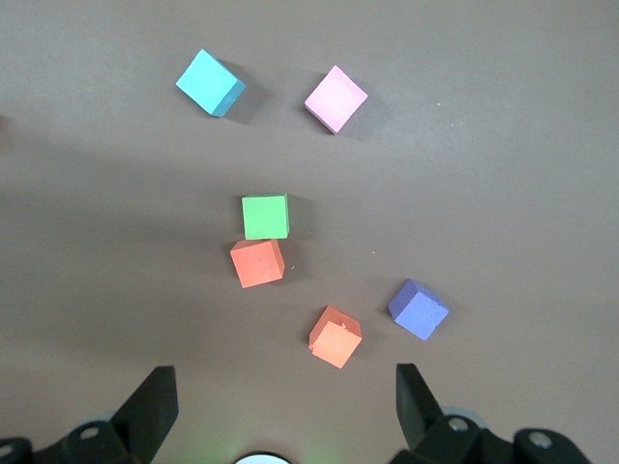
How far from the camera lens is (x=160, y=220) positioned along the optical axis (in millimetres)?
592

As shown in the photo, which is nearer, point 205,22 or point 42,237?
point 205,22

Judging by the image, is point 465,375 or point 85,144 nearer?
point 85,144

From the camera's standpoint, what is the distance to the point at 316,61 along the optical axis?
20.94 inches

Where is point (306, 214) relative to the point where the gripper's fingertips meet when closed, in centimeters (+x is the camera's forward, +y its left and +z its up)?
(41.8, -0.2, 9.0)

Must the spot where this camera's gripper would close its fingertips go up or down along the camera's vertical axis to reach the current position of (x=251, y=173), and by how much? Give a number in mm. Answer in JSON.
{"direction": "up", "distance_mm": 151}

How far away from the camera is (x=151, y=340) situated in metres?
0.642

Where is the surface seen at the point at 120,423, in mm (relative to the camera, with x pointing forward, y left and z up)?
(113, 58, -58)

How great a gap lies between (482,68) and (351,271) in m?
0.352

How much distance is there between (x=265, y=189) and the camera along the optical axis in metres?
0.576

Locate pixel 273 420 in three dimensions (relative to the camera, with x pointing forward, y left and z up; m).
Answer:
(0.670, 0.069, -0.338)

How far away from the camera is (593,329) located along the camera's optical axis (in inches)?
23.88

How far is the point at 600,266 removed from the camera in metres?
0.582

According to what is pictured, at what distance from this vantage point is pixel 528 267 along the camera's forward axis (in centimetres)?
58.7

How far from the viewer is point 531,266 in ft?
1.925

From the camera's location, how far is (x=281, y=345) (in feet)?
2.082

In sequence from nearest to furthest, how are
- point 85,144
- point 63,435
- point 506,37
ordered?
point 506,37
point 85,144
point 63,435

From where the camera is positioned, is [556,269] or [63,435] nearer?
[556,269]

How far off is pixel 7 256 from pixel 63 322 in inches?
5.51

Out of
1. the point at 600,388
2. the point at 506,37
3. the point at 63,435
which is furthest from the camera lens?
the point at 63,435

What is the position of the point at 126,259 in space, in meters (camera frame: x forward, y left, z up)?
(0.609, 0.303, -0.043)

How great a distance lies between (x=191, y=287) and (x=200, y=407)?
23.0cm

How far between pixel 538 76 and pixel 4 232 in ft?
2.803

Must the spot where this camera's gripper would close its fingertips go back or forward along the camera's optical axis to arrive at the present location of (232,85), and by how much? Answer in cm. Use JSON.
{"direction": "forward", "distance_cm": 32.4}

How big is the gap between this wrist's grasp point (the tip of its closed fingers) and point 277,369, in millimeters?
515

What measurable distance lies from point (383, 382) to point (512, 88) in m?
0.505

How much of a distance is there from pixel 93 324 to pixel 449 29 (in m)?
0.727
